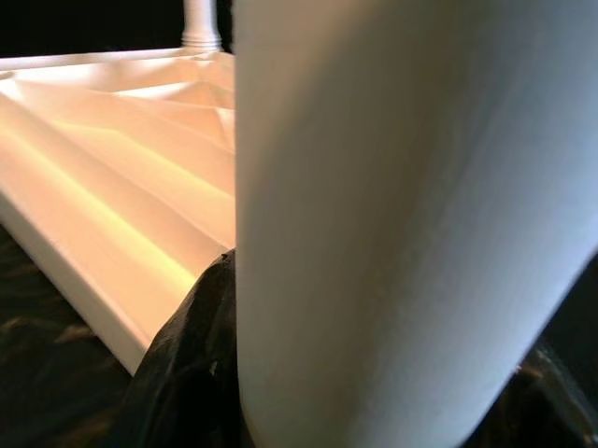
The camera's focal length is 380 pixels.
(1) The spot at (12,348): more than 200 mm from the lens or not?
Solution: No
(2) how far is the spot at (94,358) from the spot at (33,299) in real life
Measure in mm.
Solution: 45 mm
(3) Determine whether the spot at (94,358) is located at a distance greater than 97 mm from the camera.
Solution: Yes
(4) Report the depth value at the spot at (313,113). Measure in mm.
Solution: 50 mm
